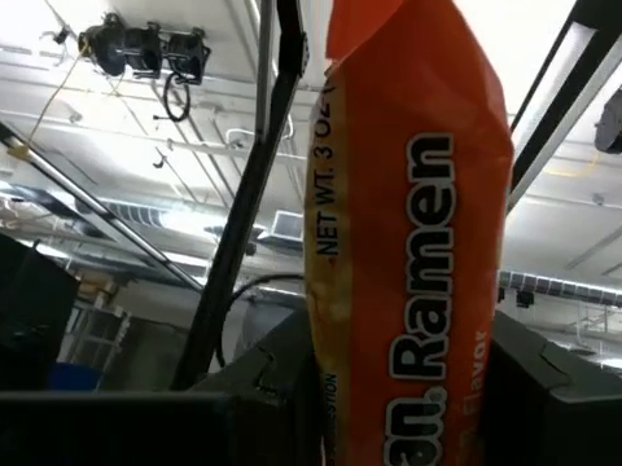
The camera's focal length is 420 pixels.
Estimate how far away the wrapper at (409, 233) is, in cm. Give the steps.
Real size ≈ 3.3 cm
Opposite edges: (304, 228), (501, 238)
Apparent size = sqrt((501 - 304)^2 + (238 - 228)^2) = 197 px
Depth = focal length * real size / apparent size = 420 * 3.3 / 197 = 7.0 cm
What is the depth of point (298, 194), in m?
3.935
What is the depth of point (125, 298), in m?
4.978
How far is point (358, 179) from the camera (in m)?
0.067
